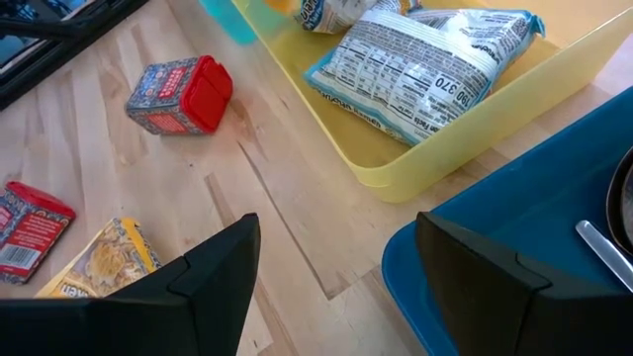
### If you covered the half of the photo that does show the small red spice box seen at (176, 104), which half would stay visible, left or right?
Right

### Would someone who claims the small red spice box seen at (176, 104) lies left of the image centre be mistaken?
No

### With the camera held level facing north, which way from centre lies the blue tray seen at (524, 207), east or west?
East

